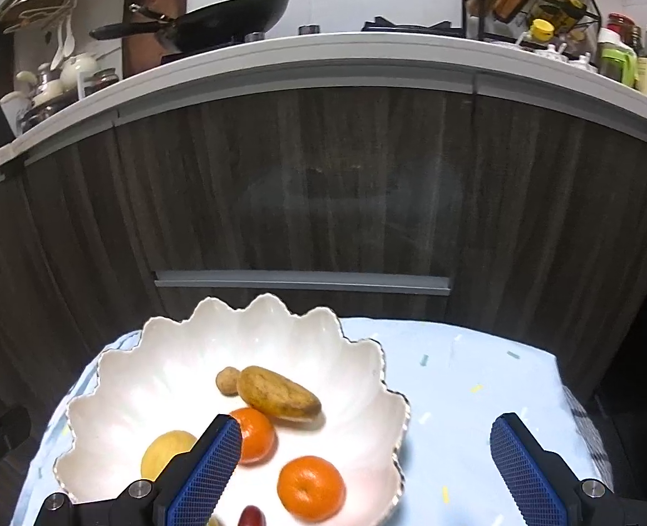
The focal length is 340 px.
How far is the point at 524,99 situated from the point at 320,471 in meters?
0.507

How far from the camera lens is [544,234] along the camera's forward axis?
47.9cm

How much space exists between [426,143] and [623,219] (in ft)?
1.233

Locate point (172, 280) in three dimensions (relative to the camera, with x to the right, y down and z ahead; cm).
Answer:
(-31.0, 2.6, 65.6)

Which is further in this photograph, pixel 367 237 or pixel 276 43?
pixel 367 237

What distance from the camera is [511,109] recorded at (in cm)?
40.2

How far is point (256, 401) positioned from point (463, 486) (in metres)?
0.180

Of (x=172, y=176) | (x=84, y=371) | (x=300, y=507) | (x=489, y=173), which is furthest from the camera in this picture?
(x=172, y=176)

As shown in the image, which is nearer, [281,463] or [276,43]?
[281,463]

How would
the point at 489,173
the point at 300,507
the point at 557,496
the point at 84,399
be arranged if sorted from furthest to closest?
the point at 489,173
the point at 84,399
the point at 300,507
the point at 557,496

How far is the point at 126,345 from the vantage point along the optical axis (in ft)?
1.240

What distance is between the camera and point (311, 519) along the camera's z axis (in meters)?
0.185

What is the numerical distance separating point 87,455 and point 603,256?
2.521 feet

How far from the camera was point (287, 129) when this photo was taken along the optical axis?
482 mm

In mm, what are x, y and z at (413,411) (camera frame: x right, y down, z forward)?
(80, 132, 280)

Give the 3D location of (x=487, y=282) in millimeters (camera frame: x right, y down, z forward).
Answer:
(282, 27, 546)

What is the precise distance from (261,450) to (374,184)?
15.54 inches

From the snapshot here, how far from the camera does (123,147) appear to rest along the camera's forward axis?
527mm

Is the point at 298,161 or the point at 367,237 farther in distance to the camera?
the point at 367,237

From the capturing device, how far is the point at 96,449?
0.215 m

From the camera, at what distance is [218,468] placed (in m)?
0.085

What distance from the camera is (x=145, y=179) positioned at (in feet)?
1.817

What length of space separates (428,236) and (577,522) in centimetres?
50.7
